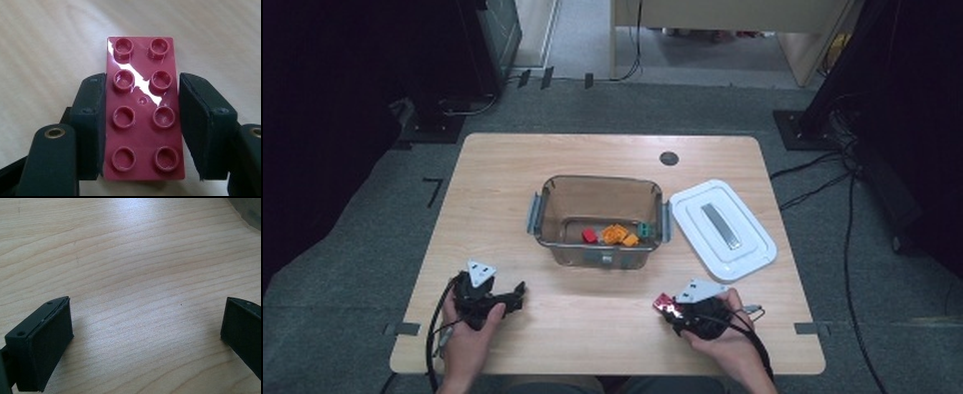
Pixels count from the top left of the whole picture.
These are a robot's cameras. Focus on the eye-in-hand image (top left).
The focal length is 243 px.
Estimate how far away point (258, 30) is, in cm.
13.3
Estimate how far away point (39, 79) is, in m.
0.122
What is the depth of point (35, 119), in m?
0.115
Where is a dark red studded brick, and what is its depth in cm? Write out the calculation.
Position in the image: (144, 107)
Edges: (143, 37), (143, 179)
Apparent span = 179 - 37 = 142 px
True span ≈ 5.8 cm
Depth = focal length * true span / apparent span = 243 * 5.8 / 142 = 9.9 cm
